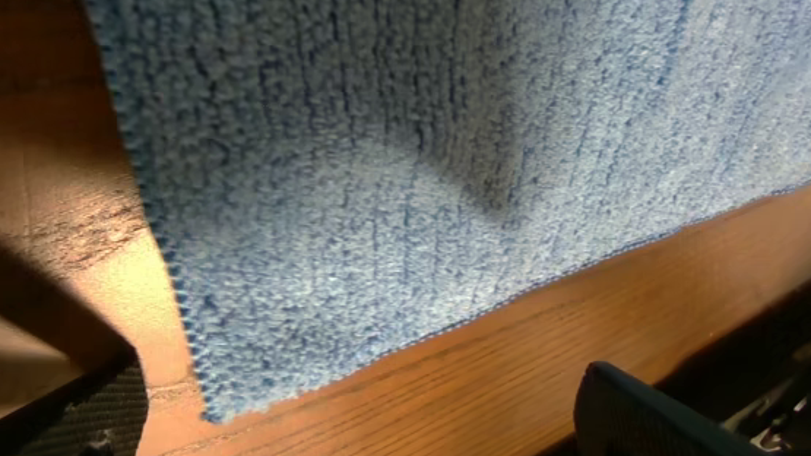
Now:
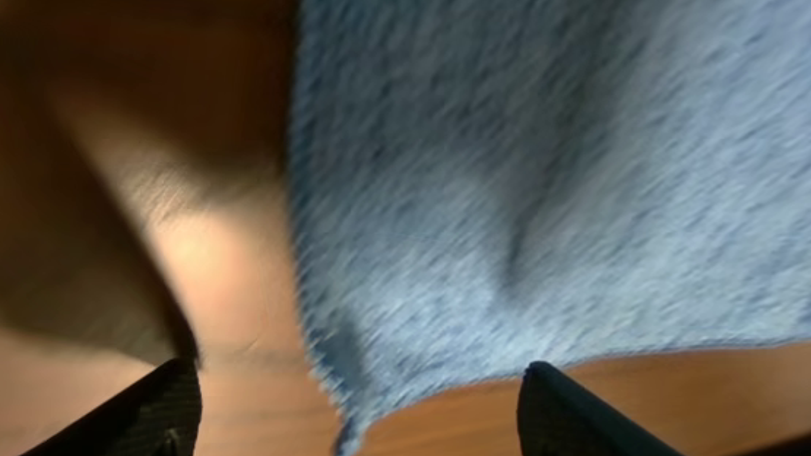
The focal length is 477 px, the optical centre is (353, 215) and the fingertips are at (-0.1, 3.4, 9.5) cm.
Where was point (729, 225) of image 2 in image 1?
[617, 140]
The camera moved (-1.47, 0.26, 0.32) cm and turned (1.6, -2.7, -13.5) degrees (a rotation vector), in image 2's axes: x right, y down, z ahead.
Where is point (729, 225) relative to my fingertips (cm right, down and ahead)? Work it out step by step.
Same point in image 1: (617, 140)
Lens distortion: small
Without the rotation = (617, 140) rotated by (-1.6, 2.7, 13.5) degrees = (655, 219)
Shift in x = 655 − 729 = -74 px
Pixels from centre = 655 − 353 = 302 px
Depth = (focal length × move right − pixels from centre × move ahead) / shift = (477 × (-1.47) − 302 × 0.32) / (-74) = (-701.19 − 96.64) / (-74) = -797.83 / (-74) = 10.8 cm
Right of the camera = (x − centre x) × depth / focal length = (729 − 353) × 10.8 / 477 = 8.5 cm
Down from the camera = (y − centre y) × depth / focal length = (225 − 215) × 10.8 / 477 = 0.2 cm
Offset = (right, down, depth) − fingertips = (8.5, 0.2, 10.8) − (-0.1, 3.4, 9.5) = (8.6, -3.2, 1.3) cm
Would closing now pinch that exact spot? no
